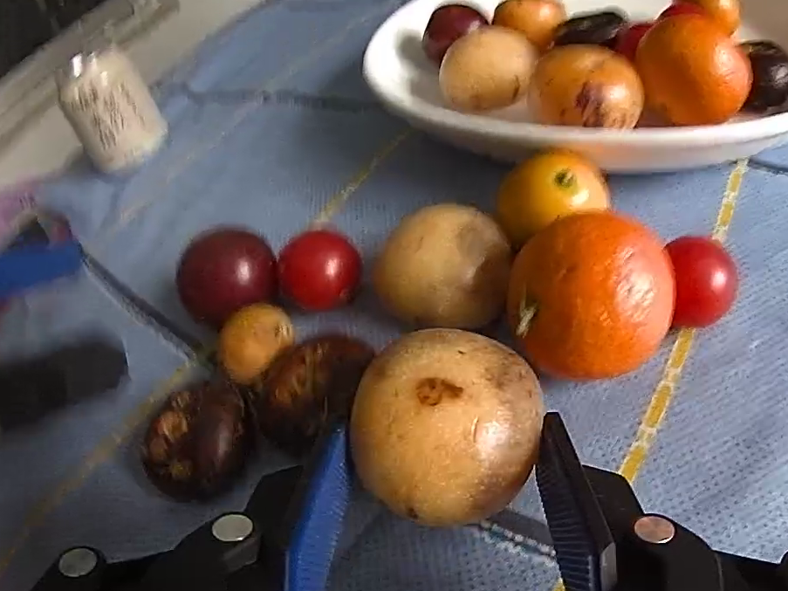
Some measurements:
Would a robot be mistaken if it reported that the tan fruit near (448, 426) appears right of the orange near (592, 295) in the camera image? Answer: yes
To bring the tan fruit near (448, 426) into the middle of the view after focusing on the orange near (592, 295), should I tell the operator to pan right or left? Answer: left
